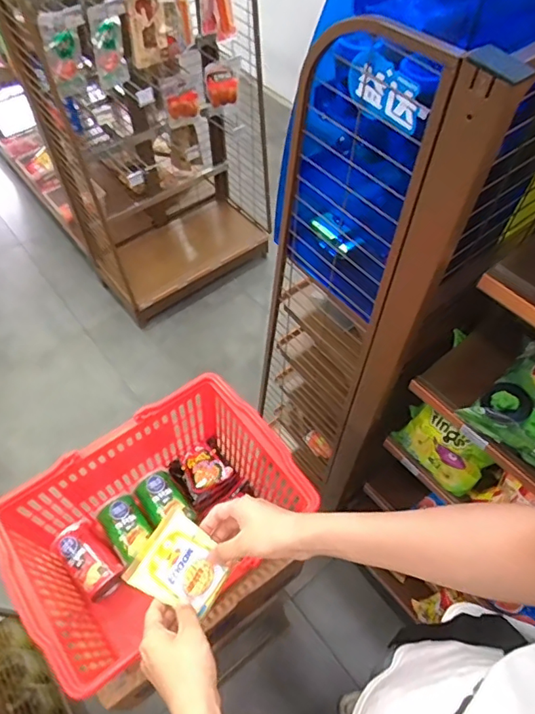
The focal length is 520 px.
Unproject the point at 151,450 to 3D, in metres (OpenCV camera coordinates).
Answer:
(-0.198, 0.160, 0.886)

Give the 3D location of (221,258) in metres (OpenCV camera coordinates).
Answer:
(-0.195, -0.423, 2.216)

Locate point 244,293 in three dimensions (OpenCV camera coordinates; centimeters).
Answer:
(-9.5, -26.6, 217.8)

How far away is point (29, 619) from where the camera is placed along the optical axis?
2.184 ft

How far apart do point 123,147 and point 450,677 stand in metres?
1.985

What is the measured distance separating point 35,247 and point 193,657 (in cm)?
218.3

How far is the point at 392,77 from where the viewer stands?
0.500 meters

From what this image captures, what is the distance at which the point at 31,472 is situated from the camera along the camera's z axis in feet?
5.616

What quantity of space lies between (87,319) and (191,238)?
580mm

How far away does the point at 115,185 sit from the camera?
2.163 meters

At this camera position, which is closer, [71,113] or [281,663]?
[281,663]

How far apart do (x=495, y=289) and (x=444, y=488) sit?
0.462 meters

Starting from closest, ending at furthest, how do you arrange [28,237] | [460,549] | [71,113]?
[460,549] → [71,113] → [28,237]

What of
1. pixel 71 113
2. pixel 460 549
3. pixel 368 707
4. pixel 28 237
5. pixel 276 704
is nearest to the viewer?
pixel 460 549

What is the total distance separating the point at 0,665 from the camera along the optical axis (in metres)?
1.109

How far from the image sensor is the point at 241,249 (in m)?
2.234

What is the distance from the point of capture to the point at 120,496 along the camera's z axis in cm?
90.1

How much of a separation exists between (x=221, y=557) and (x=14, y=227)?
2284 millimetres

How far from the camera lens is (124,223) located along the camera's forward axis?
2.197 metres

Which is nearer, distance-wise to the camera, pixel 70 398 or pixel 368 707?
pixel 368 707

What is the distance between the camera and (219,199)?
2.379 metres

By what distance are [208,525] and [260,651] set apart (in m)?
1.014
